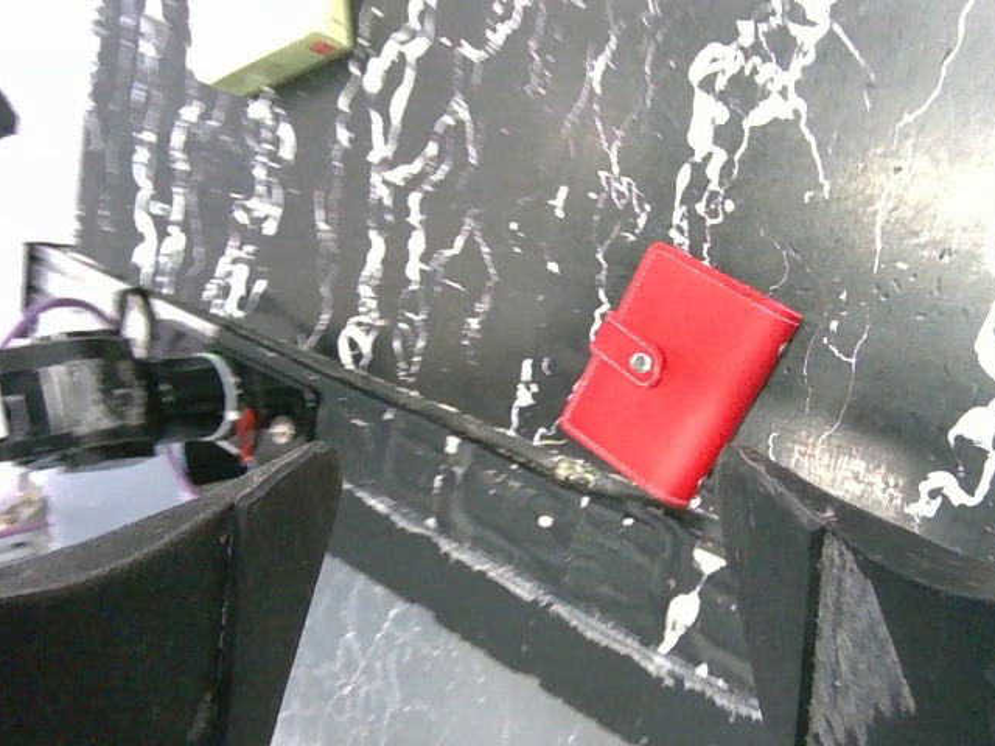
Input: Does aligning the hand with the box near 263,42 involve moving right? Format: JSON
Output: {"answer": false}
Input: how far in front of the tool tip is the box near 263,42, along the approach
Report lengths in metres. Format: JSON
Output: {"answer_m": 0.350}
